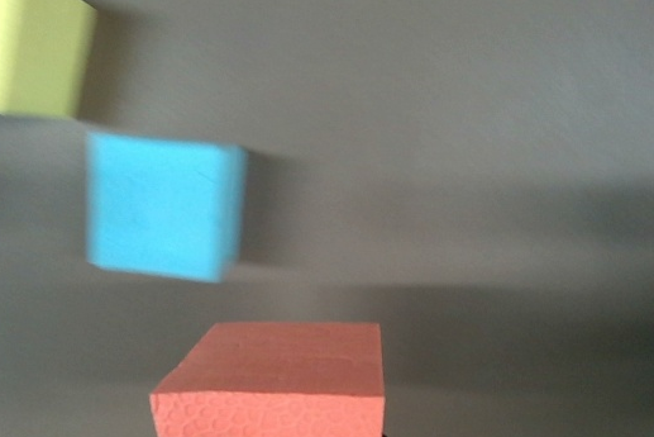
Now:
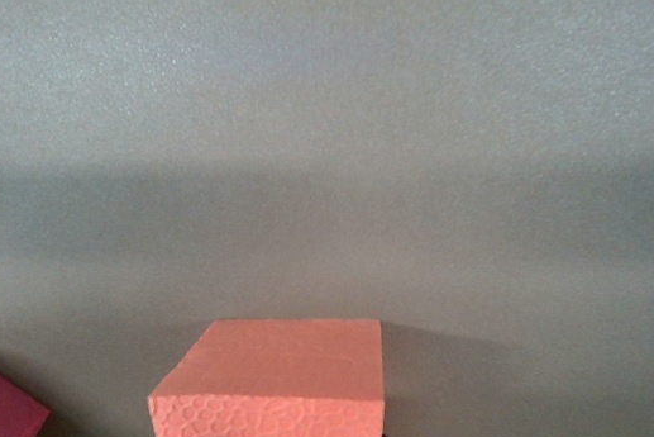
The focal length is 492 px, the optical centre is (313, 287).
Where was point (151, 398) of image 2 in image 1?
moved
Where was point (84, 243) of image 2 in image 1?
hidden
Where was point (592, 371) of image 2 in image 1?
out of view
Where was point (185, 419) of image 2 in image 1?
moved
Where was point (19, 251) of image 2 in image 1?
hidden
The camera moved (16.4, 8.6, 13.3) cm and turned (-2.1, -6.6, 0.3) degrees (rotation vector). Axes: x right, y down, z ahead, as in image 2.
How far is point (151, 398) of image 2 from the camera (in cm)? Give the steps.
In image 1: it moved, so can't triangulate
Depth: about 12.3 cm
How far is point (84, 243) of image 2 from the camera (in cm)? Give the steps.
In image 1: hidden, so can't triangulate
Depth: about 17.9 cm
